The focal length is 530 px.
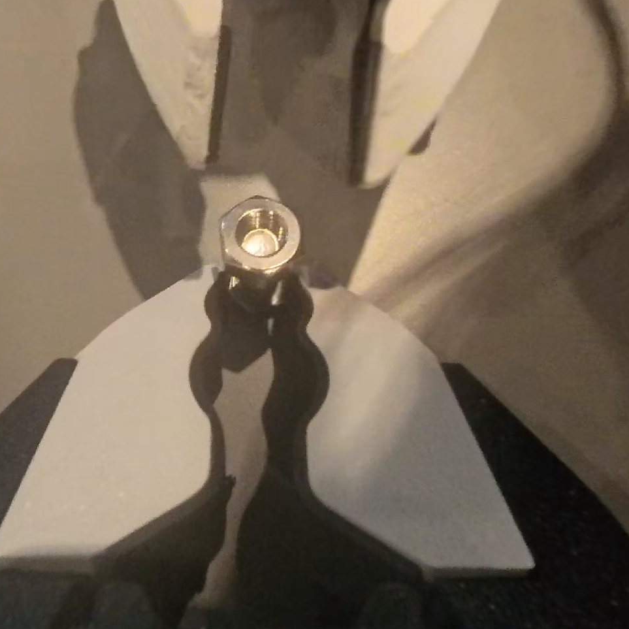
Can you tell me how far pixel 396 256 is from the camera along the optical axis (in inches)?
6.09

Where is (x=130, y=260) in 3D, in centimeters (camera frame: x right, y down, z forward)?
(-5.4, -1.5, 14.6)

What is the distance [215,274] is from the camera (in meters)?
0.121

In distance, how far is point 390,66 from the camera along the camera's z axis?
0.082 metres

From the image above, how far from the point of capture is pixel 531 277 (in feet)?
0.518

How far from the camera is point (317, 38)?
16.6 cm

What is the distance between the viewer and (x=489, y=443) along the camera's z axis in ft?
0.273

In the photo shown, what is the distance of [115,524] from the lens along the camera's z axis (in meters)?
0.065

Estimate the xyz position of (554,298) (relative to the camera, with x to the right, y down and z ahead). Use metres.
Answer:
(0.065, -0.005, 0.157)

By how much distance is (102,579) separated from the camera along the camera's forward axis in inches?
2.36

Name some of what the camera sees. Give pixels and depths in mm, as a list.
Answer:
- silver bolt (261,239): 115 mm
